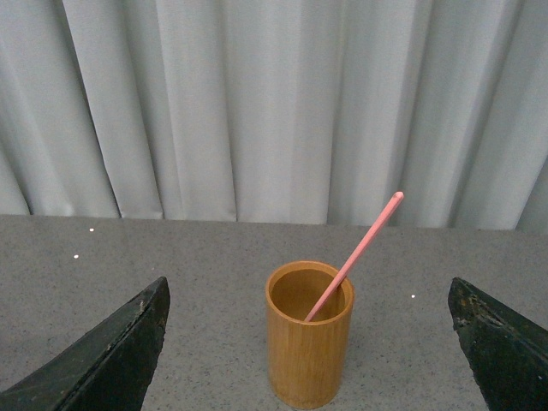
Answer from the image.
Please tell me the depth of the point at (479,199) as seen from the camera.
63.9 cm
If you measured from the camera, would the point at (239,384) or the point at (20,268) be closer?
the point at (239,384)
What's the camera's distance to the point at (87,372)?
6.4 cm
I need to know if the point at (304,285) is closer than 79 cm to the camera. Yes or no?
yes
Distance from the point at (69,378) to the point at (87,372)?
0.3 cm
Which has the larger depth value, the point at (187,174) or the point at (69,378)?
the point at (187,174)
Find the real distance, not the image one, between the point at (187,174) and the point at (304,285).
32.7 cm
